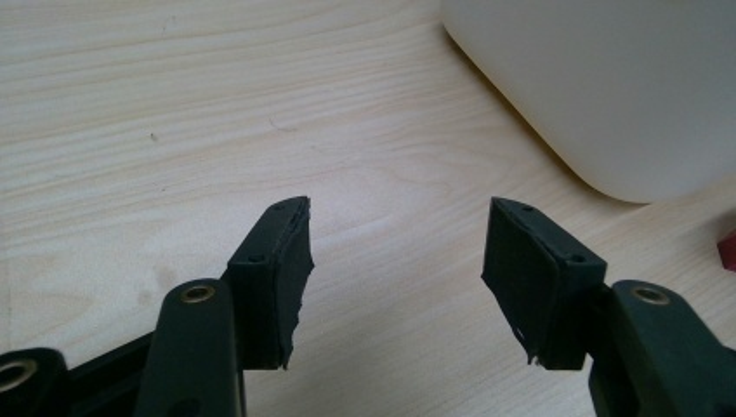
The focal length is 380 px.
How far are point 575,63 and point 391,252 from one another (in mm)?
106

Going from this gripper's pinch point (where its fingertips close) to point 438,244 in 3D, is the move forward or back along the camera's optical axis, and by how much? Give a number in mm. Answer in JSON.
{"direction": "forward", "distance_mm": 41}

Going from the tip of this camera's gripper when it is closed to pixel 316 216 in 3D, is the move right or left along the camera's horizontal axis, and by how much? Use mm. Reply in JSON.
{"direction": "left", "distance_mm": 31}

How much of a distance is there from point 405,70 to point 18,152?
0.594 ft

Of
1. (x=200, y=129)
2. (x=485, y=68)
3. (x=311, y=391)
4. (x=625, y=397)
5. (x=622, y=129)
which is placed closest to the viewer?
(x=625, y=397)

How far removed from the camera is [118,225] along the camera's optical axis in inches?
5.64

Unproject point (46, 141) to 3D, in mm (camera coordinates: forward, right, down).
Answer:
(158, -137, -28)

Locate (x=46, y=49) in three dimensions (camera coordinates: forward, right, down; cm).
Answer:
(18.5, -15.9, -7.9)

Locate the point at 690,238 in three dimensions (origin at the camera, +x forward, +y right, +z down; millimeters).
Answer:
(171, 148, 14)

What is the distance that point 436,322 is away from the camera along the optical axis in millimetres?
138

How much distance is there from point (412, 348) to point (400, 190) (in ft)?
0.219

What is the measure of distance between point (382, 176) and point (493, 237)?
7.9 cm

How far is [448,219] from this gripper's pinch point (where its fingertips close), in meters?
0.054

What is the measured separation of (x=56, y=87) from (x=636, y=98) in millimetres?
246

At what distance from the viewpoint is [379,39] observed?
0.219 m

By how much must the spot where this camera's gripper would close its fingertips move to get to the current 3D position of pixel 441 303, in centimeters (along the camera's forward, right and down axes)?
(2.9, 1.8, 2.8)

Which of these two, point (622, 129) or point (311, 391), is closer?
point (311, 391)

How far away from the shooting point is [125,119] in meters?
0.169

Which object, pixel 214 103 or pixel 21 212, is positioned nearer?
pixel 21 212

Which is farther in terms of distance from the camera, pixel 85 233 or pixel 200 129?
pixel 200 129

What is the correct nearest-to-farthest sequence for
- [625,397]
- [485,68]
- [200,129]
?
[625,397] < [200,129] < [485,68]

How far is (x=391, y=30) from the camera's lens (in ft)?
0.738

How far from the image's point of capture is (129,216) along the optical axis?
0.146 metres

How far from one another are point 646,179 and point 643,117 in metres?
0.028

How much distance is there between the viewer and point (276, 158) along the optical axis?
0.167 m

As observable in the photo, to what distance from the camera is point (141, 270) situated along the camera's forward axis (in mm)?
135

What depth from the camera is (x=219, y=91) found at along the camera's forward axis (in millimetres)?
184
